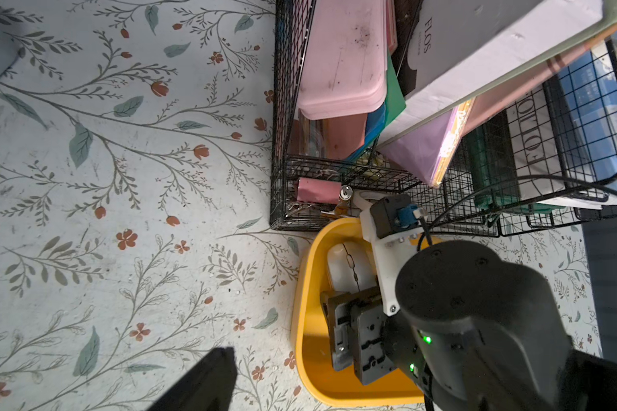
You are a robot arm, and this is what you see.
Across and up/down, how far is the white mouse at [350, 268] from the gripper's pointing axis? right: 5 millimeters, down: 92 millimeters
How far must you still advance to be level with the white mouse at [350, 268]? about 160 millimeters
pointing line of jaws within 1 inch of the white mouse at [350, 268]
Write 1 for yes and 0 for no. 0
